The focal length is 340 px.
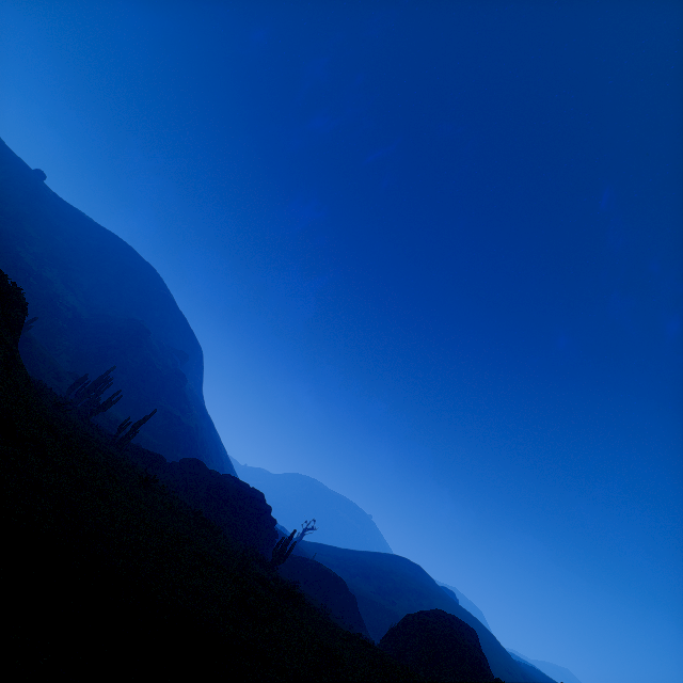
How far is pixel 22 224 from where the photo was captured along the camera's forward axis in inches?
2918

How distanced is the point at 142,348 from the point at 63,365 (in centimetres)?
2241

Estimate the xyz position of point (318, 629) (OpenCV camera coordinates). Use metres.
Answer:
(-0.69, 8.71, 10.34)

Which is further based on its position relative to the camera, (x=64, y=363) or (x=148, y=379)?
(x=148, y=379)

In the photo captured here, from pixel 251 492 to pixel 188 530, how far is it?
1201 inches

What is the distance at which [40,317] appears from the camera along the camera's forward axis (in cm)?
6038

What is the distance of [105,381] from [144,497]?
32.6 metres

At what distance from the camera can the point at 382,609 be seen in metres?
61.3

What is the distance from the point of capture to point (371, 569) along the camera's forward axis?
252 ft

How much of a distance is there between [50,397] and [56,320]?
166 feet

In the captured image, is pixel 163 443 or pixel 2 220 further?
pixel 2 220

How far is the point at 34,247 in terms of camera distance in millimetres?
73688

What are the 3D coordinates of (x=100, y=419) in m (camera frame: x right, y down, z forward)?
(-32.61, 10.63, 46.28)

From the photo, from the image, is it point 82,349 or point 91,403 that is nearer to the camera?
point 91,403

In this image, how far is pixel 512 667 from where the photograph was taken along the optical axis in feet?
217

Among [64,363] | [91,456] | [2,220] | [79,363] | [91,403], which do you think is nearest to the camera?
[91,456]

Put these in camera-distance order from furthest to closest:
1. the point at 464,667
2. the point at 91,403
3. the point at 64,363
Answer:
1. the point at 64,363
2. the point at 91,403
3. the point at 464,667

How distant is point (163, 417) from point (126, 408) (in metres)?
6.87

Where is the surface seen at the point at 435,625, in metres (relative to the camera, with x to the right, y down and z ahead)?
(5.55, 16.71, 20.06)

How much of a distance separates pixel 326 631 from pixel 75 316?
267 feet

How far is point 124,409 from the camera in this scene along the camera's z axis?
206 ft

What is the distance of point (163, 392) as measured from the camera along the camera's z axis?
247ft

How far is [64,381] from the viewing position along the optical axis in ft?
152
